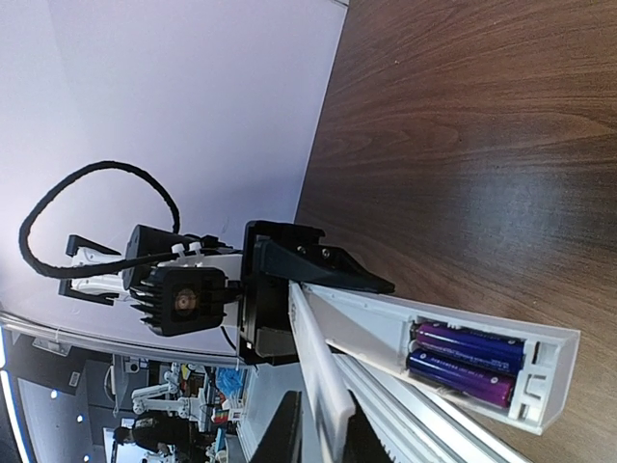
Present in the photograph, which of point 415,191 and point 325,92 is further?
point 325,92

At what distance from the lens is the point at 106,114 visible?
0.59 m

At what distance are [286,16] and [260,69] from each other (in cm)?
17.2

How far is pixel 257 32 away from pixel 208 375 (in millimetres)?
1217

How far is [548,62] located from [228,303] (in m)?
0.35

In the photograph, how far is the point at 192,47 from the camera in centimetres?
64.2

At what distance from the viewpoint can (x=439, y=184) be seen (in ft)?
1.16

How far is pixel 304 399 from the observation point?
0.53 meters

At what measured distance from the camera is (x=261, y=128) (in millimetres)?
730

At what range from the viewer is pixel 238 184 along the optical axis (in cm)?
72.8

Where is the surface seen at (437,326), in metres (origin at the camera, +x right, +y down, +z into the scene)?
(0.044, 0.034, 0.107)

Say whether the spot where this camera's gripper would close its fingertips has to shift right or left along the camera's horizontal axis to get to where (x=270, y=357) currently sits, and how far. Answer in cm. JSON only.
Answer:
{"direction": "left", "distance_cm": 2.9}

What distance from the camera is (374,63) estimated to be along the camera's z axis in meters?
0.54

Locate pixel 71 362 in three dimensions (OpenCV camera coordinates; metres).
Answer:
(-0.651, 0.358, 0.665)

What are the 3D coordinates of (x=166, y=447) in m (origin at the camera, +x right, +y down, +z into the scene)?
(-1.512, 2.243, 2.621)

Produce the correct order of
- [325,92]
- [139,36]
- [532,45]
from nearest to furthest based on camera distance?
[532,45] < [139,36] < [325,92]

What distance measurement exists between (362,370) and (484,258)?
229 mm

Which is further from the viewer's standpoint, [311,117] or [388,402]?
[311,117]

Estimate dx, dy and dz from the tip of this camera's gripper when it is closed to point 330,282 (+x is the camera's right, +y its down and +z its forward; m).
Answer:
(0.008, -0.026, 0.084)

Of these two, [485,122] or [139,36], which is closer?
[485,122]

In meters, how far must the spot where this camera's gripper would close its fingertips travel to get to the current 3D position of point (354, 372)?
0.37

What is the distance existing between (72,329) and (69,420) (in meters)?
5.13

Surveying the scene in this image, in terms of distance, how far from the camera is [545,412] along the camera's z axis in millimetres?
65

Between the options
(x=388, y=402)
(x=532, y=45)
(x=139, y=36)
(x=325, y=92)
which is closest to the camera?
(x=532, y=45)

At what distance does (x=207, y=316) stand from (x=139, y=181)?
23.25 inches

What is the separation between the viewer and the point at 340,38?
0.71 meters

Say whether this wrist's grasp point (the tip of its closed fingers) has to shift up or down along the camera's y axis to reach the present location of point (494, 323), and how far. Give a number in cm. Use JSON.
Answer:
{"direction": "up", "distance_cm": 2.5}
